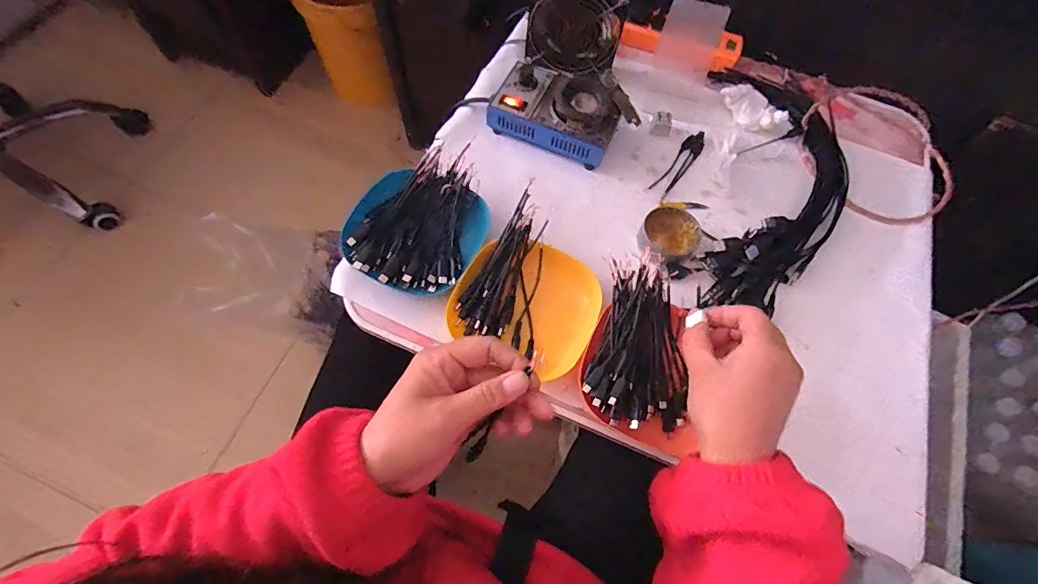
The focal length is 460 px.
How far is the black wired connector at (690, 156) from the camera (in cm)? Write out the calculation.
Edge pixels: (699, 131), (654, 187)
True span ≈ 9.1 cm
Apparent span = sqrt((699 - 654)^2 + (187 - 131)^2) = 72 px
Distance from the camera = focal length * true span / apparent span = 460 * 9.1 / 72 = 58.1 cm
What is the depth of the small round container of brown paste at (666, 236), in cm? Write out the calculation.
Edge pixels: (637, 233), (703, 233)
True span ≈ 7.4 cm
Apparent span = 703 - 637 = 66 px
Distance from the camera = focal length * true span / apparent span = 460 * 7.4 / 66 = 51.6 cm
